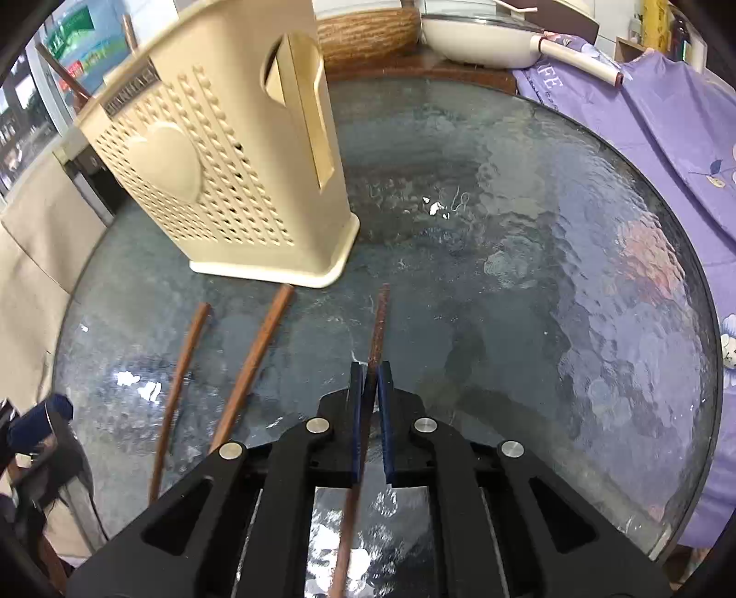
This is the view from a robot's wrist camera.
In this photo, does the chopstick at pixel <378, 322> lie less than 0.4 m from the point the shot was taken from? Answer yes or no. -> yes
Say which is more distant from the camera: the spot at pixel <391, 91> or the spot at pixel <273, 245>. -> the spot at pixel <391, 91>
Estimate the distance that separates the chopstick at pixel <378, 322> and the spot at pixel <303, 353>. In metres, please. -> 0.04 m
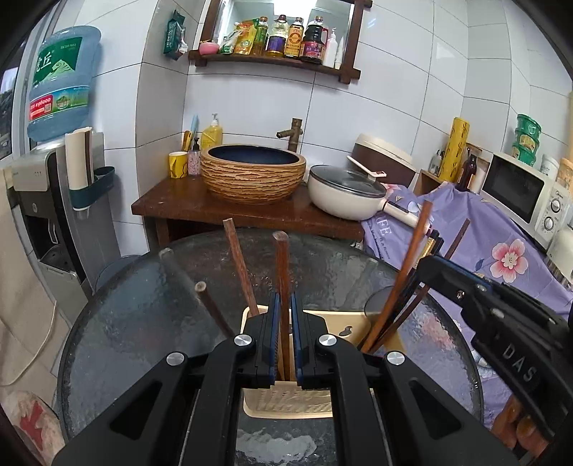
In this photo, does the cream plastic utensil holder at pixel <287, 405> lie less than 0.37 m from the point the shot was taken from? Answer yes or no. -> yes
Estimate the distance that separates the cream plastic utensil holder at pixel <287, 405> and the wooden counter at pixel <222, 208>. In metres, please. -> 0.59 m
